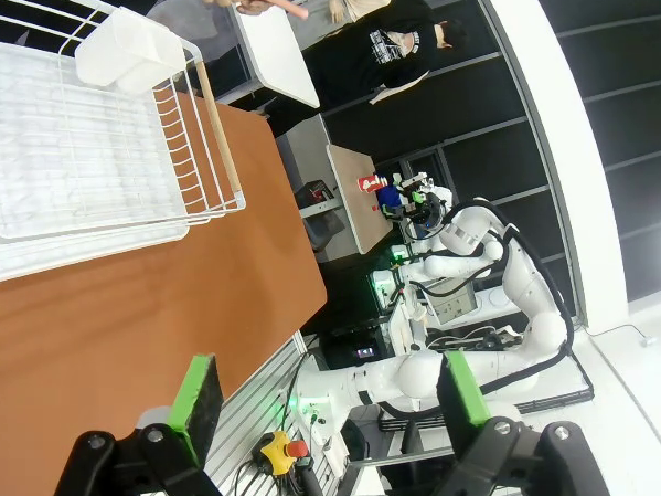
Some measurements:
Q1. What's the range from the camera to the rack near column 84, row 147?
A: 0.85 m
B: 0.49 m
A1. B: 0.49 m

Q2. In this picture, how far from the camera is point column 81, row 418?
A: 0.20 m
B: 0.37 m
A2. B: 0.37 m

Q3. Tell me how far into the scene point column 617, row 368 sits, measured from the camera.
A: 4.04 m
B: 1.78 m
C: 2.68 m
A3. C: 2.68 m

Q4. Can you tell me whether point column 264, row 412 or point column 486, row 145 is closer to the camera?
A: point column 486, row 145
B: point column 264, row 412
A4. B: point column 264, row 412

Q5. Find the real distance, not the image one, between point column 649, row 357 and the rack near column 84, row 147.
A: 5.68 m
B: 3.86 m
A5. B: 3.86 m

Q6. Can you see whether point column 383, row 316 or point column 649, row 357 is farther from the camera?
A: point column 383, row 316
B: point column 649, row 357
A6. B: point column 649, row 357

